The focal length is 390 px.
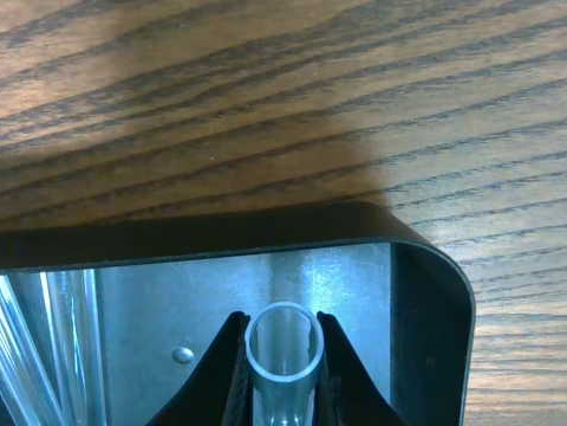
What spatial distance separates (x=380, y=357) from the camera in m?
0.146

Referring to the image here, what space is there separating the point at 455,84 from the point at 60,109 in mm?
120

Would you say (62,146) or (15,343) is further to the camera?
(15,343)

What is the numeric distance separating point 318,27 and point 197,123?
45 millimetres

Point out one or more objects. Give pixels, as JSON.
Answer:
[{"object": "tray", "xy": [203, 241]}, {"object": "clear test tube", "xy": [285, 337]}]

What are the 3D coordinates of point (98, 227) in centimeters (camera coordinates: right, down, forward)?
(-6.2, 0.5, 13.0)

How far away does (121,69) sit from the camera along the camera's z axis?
114mm

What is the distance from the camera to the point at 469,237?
13.1 cm

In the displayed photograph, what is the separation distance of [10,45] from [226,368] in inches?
4.45

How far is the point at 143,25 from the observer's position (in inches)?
4.34

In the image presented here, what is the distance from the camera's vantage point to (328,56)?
112mm

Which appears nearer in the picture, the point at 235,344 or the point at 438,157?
the point at 235,344

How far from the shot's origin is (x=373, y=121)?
0.118 metres

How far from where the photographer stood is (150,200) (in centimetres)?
12.8

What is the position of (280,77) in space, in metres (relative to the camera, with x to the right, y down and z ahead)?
(-0.001, -0.040, 0.114)

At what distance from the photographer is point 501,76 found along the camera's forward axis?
113 millimetres

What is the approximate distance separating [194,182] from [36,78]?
56 mm

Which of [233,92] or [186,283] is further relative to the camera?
[186,283]
